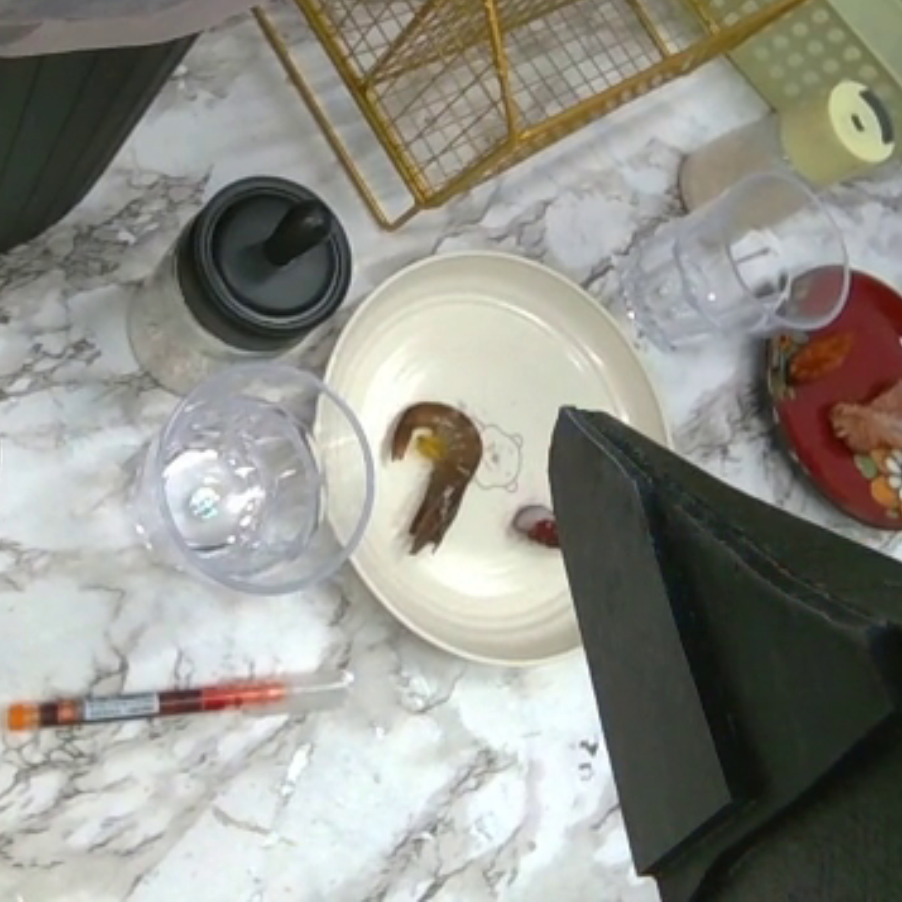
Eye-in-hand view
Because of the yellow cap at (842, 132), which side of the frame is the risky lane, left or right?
right

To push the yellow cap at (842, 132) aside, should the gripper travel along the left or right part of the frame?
right

